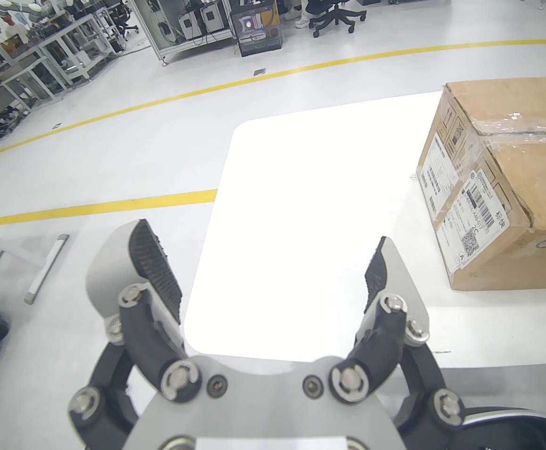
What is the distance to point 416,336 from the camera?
0.256ft

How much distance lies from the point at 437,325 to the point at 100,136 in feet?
9.831

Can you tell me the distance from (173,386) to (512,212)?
0.290 metres

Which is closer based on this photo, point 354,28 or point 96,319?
point 96,319

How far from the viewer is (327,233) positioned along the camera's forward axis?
1.316 ft

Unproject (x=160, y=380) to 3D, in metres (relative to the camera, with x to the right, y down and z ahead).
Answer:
(-0.034, 0.046, 0.063)

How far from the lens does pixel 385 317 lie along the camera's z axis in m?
0.077

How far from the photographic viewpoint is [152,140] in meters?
1.964

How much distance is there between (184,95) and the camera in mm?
2352

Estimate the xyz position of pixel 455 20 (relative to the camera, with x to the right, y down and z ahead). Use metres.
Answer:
(1.903, -2.130, 2.167)

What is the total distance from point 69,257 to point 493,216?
1.900 m

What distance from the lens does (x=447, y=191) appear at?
31.6 centimetres

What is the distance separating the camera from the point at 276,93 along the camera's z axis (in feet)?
6.464

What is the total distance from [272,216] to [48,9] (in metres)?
5.413

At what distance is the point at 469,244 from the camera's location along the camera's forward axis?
0.266 meters

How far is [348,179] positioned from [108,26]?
5682 millimetres

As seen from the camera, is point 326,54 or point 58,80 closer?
point 326,54

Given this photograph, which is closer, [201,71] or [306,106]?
[306,106]

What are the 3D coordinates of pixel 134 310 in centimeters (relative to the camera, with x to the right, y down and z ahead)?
(-5.1, 3.2, 8.0)

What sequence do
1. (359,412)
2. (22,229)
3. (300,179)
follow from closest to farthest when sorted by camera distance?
1. (359,412)
2. (300,179)
3. (22,229)

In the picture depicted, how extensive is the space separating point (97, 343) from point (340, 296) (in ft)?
3.980

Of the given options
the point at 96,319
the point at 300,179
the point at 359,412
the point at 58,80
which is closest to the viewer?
the point at 359,412

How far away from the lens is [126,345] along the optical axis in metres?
0.073
